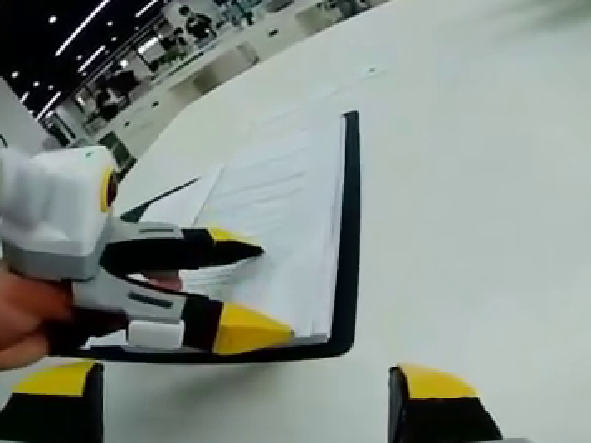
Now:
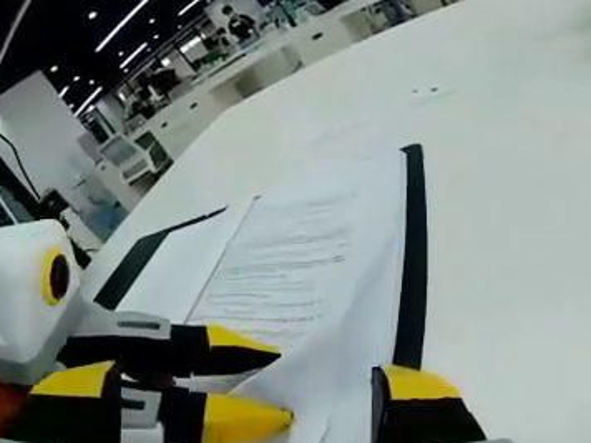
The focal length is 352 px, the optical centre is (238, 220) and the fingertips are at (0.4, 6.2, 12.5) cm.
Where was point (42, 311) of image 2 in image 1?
[97, 214]
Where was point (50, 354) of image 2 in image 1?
[97, 254]
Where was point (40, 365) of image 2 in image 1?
[92, 262]
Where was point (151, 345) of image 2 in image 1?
[169, 244]
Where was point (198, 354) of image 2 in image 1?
[205, 251]
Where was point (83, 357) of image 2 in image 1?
[112, 263]
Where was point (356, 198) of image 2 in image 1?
[306, 153]
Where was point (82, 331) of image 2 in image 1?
[114, 239]
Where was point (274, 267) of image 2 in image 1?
[244, 206]
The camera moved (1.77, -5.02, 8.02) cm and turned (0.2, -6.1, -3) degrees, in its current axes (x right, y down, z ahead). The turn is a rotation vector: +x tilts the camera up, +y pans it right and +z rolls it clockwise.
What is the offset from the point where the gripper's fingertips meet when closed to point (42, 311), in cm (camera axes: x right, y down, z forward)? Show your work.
In image 1: (97, 214)
Lens distortion: too large to triangulate
Depth ≈ 13.8 cm
Right of the camera ≈ -8.9 cm
Down from the camera ≈ 4.1 cm
From the fingertips = (right, down, depth) − fingertips = (-8.9, 4.1, 13.8) − (0.4, 6.2, 12.5) = (-9.3, -2.1, 1.3) cm
Between the fingers? no
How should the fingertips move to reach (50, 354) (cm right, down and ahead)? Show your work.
In image 1: (97, 254)
Lens distortion: too large to triangulate
Depth ≈ 14.4 cm
Right of the camera ≈ -9.1 cm
Down from the camera ≈ 6.5 cm
From the fingertips = (right, down, depth) − fingertips = (-9.1, 6.5, 14.4) − (0.4, 6.2, 12.5) = (-9.5, 0.3, 1.9) cm
Between the fingers? no
